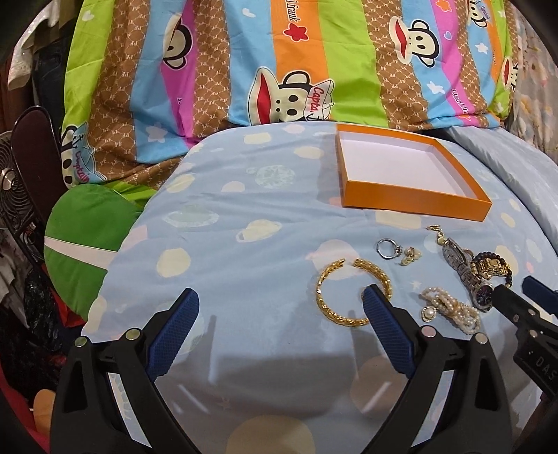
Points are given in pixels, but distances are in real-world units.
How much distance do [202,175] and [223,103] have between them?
292 millimetres

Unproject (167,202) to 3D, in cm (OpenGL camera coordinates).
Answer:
(-14.4, 3.2, -25.0)

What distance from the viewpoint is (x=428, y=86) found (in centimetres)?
41.3

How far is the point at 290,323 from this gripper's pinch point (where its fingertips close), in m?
0.034

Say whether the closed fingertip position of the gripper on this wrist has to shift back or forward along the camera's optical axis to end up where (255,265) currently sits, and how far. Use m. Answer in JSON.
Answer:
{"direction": "forward", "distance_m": 0.045}

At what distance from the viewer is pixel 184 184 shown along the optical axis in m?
0.278

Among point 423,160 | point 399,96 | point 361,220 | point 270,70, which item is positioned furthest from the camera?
point 399,96

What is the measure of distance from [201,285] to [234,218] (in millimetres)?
81

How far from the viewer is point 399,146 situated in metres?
0.339

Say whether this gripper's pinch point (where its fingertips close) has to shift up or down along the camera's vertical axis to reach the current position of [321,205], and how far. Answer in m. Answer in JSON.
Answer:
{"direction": "up", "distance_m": 0.058}

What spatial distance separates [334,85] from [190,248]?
19.47 inches

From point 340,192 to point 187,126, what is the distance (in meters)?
0.452

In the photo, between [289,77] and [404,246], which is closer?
[404,246]

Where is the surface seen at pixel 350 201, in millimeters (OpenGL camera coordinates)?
(75, 27, -217)

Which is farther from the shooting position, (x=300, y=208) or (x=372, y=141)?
(x=372, y=141)

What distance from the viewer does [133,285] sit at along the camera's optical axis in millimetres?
162

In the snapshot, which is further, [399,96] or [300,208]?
[399,96]

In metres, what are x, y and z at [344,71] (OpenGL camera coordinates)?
(0.164, 0.391, -0.420)

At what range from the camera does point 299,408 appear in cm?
9.5

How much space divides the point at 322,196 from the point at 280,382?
191 millimetres

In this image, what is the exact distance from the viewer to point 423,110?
0.410 metres

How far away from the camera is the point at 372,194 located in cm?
20.6

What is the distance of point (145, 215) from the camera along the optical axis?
235 millimetres

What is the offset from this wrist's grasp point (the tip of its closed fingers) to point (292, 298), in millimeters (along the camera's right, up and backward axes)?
(10, -18, -22)

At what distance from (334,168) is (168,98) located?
481 millimetres

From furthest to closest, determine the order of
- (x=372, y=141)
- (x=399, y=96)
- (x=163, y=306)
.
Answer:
1. (x=399, y=96)
2. (x=372, y=141)
3. (x=163, y=306)

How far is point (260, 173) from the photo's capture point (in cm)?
28.1
